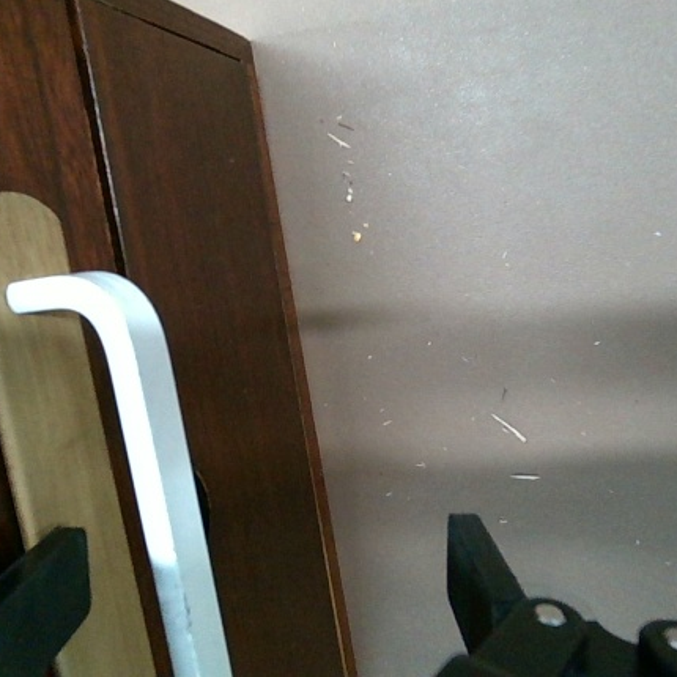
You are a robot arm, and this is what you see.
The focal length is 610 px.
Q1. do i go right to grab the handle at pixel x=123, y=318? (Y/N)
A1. N

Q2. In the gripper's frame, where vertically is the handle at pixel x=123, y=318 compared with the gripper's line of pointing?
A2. up 0.062 metres

